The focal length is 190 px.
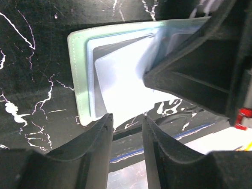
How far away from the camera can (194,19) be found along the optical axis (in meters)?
0.157

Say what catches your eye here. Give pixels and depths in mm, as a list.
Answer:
- pale credit card (123, 90): 188 mm

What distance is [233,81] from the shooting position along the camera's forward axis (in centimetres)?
11.6

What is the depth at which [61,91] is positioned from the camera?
160 millimetres

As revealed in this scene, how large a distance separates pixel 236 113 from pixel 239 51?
41 millimetres

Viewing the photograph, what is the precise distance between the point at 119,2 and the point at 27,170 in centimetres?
11.8

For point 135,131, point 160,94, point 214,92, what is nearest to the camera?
point 214,92

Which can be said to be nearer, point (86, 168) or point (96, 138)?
point (86, 168)

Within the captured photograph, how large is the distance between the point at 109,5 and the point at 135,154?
10.86 inches

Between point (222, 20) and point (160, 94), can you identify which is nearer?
point (222, 20)

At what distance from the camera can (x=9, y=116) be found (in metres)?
0.158

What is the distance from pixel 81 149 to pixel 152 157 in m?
0.034

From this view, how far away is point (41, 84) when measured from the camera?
5.79 inches

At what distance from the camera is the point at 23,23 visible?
110mm

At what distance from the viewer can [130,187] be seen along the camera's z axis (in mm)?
517

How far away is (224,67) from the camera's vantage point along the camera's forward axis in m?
0.127

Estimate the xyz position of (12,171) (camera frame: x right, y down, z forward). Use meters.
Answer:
(-0.019, 0.013, 0.031)

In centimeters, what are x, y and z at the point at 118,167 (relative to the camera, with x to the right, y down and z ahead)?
(-1.5, 13.9, 35.2)
